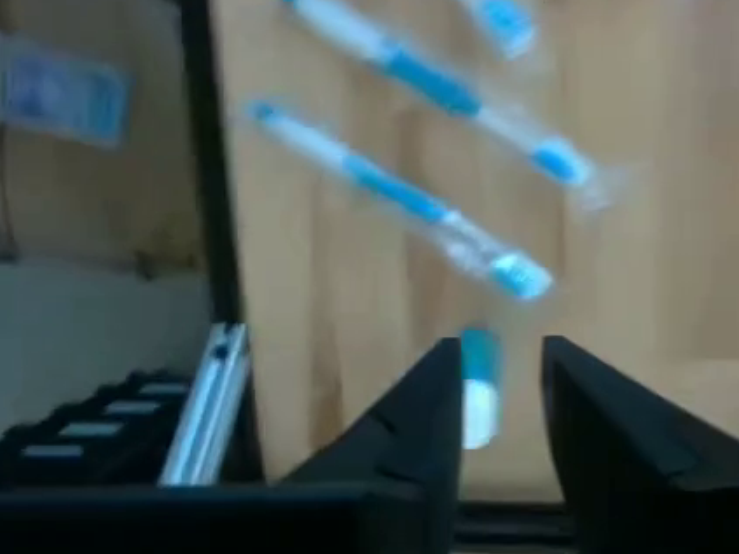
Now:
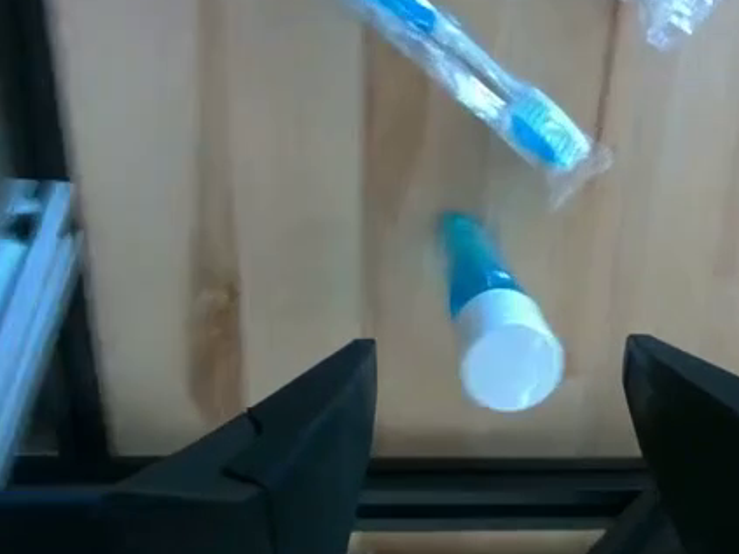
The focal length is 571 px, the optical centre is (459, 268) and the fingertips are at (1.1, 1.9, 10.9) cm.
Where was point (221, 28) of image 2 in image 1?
[324, 233]
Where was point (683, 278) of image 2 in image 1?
[634, 364]
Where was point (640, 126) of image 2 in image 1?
[586, 265]
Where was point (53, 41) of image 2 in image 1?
[236, 245]
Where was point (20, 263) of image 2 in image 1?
[219, 373]
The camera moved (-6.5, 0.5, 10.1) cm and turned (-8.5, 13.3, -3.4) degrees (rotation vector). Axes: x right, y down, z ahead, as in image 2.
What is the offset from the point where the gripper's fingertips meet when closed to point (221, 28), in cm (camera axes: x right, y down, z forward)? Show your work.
Same point in image 1: (324, 233)
Lens distortion: small
With the camera's turn undone = (324, 233) rotated by (8.5, -13.3, 3.4) degrees = (173, 126)
Disparity in y = 126 - 28 = 98 px
Pixels from centre = 126 - 268 = -142 px
Depth = (focal length × move down - pixels from centre × move ahead) / disparity = (571 × 0.5 - (-142) × 10.1) / 98 = (285.5 - (-1434.2)) / 98 = 1719.7 / 98 = 17.5 cm
Right of the camera = (x - centre x) × depth / focal length = (221 - 459) × 17.5 / 571 = -7.3 cm
Down from the camera = (y - centre y) × depth / focal length = (28 - 268) × 17.5 / 571 = -7.4 cm
From the fingertips = (right, down, depth) - fingertips = (-7.3, -7.4, 17.5) - (1.1, 1.9, 10.9) = (-8.4, -9.3, 6.6) cm
Would closing now pinch that exact spot? no
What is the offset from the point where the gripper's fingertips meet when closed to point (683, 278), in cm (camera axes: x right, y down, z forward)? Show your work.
Same point in image 1: (634, 364)
Lens distortion: small
With the camera's turn undone = (634, 364) rotated by (8.5, -13.3, 3.4) degrees = (492, 282)
Disparity in x = 492 - 683 = -191 px
Pixels from centre = 492 - 459 = 33 px
Depth = (focal length × move right - pixels from centre × move ahead) / disparity = (571 × (-6.5) - 33 × 10.1) / (-191) = (-3711.5 - 333.3) / (-191) = -4044.8 / (-191) = 21.2 cm
Right of the camera = (x - centre x) × depth / focal length = (683 - 459) × 21.2 / 571 = 8.3 cm
Down from the camera = (y - centre y) × depth / focal length = (278 - 268) × 21.2 / 571 = 0.4 cm
From the fingertips = (right, down, depth) - fingertips = (8.3, 0.4, 21.2) - (1.1, 1.9, 10.9) = (7.2, -1.5, 10.3) cm
Would closing now pinch that exact spot? no
